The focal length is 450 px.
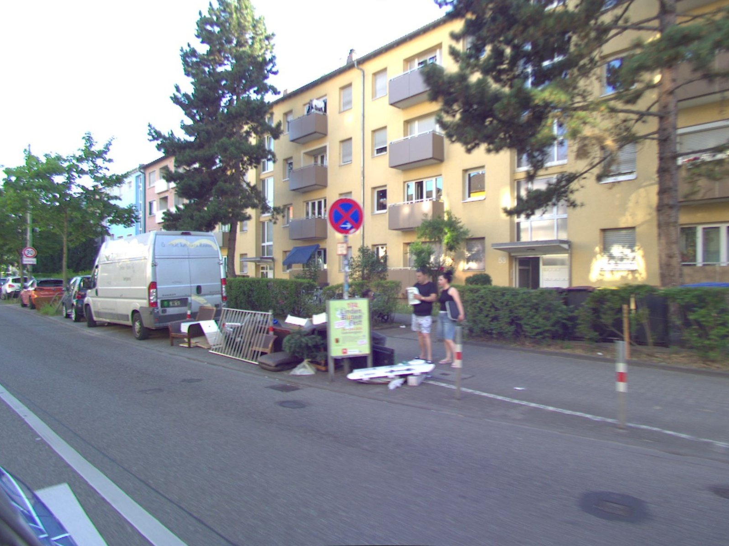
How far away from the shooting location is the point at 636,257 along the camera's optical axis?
13.8 m

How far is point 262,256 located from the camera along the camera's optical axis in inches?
1213

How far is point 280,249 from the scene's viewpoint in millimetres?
28188

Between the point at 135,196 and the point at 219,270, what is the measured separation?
4156 cm

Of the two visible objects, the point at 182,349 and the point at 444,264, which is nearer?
the point at 182,349

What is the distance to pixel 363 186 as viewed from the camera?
22723mm

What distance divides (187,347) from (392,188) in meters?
13.3

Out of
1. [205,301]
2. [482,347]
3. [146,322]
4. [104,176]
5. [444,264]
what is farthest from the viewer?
[104,176]

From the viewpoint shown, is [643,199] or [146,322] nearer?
[146,322]

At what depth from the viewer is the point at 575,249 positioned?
15.0 m

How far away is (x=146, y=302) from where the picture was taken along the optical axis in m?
11.3

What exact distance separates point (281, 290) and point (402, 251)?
7.51 m

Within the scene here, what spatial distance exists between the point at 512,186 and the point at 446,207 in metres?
2.97

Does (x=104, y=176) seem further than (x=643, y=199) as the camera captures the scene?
Yes

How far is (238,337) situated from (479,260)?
1132 cm

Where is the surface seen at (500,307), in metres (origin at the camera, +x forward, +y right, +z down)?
(9.82, 2.97, 0.73)

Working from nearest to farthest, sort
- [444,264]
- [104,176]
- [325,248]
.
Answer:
[444,264] → [104,176] → [325,248]

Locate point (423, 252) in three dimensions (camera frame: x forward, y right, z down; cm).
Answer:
(1712, 226, -75)

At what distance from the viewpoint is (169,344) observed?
11.0 meters

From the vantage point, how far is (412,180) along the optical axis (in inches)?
803

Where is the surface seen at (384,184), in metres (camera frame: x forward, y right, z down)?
(21.64, 0.96, -4.10)

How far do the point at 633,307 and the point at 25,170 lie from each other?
21.4 metres

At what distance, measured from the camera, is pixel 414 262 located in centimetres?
1830
